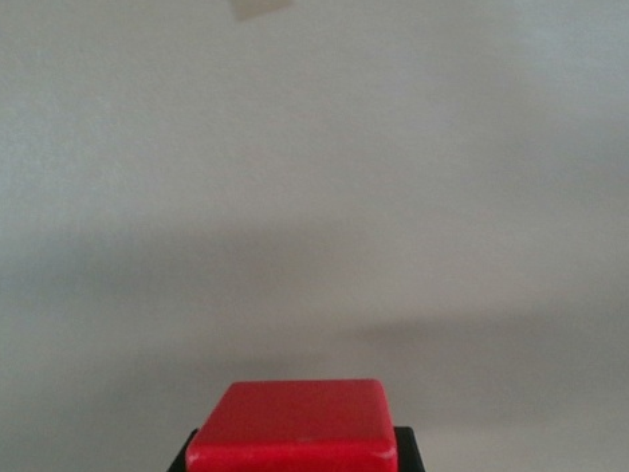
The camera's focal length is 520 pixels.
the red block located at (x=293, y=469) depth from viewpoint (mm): 112
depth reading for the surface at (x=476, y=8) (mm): 203
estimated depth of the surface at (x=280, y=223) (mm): 216
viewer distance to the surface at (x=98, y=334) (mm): 225
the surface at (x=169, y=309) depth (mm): 222
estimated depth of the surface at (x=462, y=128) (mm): 209
